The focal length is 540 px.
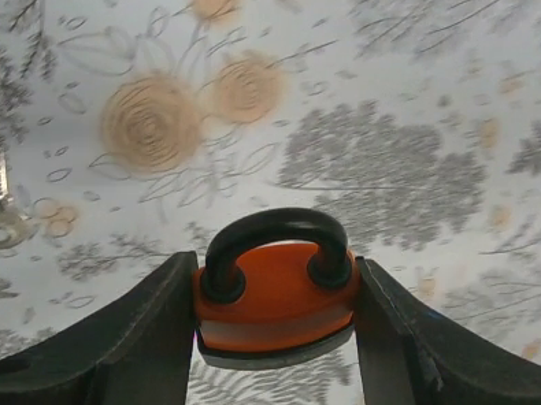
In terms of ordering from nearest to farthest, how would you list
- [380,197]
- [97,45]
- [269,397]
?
1. [97,45]
2. [380,197]
3. [269,397]

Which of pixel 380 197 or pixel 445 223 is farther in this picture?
pixel 445 223

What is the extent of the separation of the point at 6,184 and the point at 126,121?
49 mm

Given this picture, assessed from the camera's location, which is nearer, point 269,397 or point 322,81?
point 322,81

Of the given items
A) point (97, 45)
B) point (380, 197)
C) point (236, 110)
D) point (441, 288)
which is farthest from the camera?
point (441, 288)

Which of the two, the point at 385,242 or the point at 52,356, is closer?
the point at 52,356

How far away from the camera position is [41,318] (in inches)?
8.80

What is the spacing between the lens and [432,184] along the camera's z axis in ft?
0.930

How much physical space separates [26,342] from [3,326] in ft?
0.041

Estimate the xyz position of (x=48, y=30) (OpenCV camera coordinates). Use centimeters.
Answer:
(-7.6, -5.9, 18.5)

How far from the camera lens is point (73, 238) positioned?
216 millimetres

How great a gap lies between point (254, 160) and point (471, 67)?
12.2cm

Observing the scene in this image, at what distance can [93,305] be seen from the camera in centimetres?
23.1

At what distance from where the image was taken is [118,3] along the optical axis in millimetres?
191

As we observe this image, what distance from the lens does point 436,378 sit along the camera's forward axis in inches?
2.80

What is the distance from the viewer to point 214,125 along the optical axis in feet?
0.730

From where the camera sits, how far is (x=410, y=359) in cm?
8.2

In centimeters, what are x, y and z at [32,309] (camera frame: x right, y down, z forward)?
(-9.7, 4.4, 22.0)

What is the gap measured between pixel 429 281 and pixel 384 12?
0.156 m

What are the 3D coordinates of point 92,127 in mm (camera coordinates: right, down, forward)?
(-67, -28, 203)

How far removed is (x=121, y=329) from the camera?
0.305 ft

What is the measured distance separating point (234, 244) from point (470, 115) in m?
0.206

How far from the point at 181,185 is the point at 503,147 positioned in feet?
0.595
